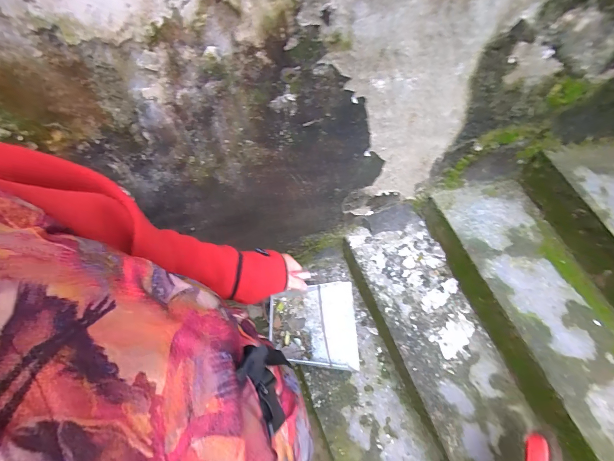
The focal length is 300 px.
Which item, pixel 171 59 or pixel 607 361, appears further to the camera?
pixel 607 361

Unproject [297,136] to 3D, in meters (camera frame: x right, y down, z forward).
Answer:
(-0.023, -0.236, 0.761)

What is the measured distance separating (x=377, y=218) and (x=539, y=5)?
0.663 metres

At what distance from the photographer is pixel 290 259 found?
1.847ft

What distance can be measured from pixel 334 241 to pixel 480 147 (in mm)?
577

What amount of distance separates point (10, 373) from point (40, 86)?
612 mm

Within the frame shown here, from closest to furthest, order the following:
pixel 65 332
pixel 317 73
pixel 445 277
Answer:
pixel 65 332, pixel 317 73, pixel 445 277

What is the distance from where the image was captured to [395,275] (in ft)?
3.467

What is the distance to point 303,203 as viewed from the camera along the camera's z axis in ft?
3.139

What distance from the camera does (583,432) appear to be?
0.764 metres

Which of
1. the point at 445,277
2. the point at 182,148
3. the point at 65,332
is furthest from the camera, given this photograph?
the point at 445,277

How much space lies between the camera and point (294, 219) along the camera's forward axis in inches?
39.70

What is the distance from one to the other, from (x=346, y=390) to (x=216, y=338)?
0.933 meters

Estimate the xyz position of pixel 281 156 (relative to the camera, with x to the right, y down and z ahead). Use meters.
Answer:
(-0.067, -0.193, 0.798)

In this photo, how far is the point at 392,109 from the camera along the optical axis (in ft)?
2.475

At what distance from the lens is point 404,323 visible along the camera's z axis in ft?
3.288

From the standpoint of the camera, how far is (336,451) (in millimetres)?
958

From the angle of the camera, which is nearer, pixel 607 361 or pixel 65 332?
pixel 65 332

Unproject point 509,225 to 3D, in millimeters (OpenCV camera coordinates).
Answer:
(654, -15, 978)

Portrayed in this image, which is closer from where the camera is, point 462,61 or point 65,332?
point 65,332

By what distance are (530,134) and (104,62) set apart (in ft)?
3.484

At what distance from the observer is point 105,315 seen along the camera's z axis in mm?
206

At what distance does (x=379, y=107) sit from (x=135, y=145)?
0.573 m
